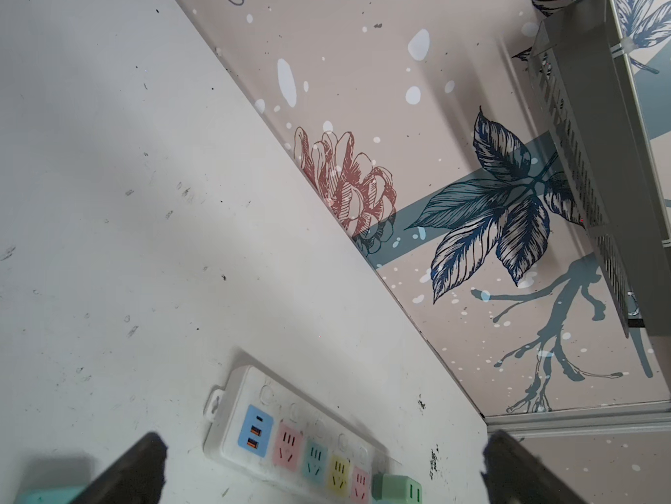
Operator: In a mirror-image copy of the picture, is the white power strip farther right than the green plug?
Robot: yes
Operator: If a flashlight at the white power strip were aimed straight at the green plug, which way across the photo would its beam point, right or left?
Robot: right
